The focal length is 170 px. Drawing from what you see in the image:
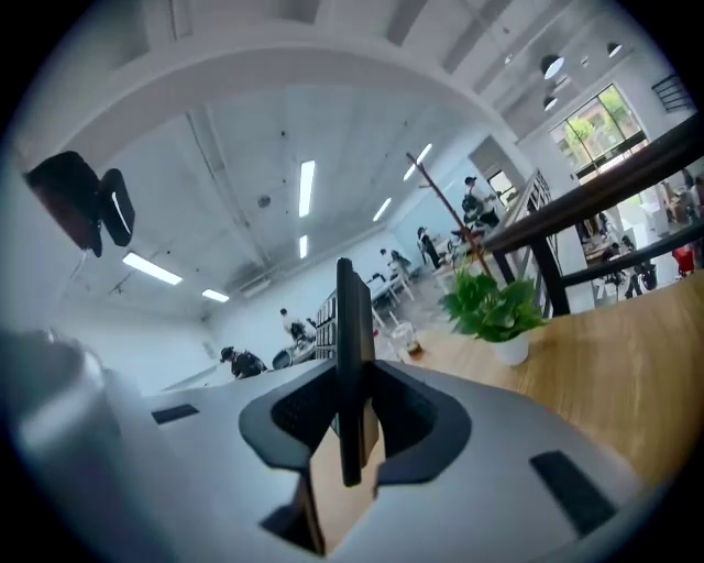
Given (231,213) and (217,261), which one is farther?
(217,261)

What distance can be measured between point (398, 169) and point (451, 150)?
1.922 m

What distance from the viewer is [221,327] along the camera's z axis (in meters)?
4.229

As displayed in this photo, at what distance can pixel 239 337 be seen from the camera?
14.054 feet

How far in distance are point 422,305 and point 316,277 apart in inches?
145.75

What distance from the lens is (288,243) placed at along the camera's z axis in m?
5.402

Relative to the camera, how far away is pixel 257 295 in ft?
16.326

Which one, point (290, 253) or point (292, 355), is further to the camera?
point (290, 253)

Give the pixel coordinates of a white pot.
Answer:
[512,351]

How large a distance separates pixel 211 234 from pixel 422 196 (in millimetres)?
6078

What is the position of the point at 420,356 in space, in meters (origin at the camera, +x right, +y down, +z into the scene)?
(0.283, 0.338, 0.648)

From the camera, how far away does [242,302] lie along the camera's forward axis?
4.726 metres

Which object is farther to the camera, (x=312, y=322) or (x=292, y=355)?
(x=312, y=322)

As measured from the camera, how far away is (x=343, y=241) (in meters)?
6.194

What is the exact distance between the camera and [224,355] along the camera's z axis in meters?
2.048

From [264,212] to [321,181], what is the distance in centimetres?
156.3

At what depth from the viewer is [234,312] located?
4533 millimetres

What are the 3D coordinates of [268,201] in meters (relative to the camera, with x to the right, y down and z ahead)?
(-1.257, -1.121, 2.163)
